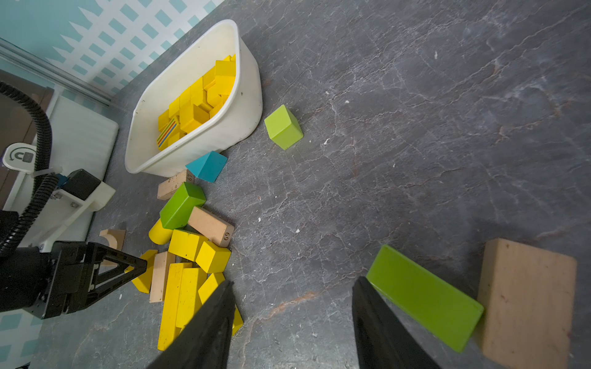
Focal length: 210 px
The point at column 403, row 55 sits 8.3 inches from the camera.
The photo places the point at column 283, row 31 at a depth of 12.8 inches.
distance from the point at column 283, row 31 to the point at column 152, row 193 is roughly 13.8 inches
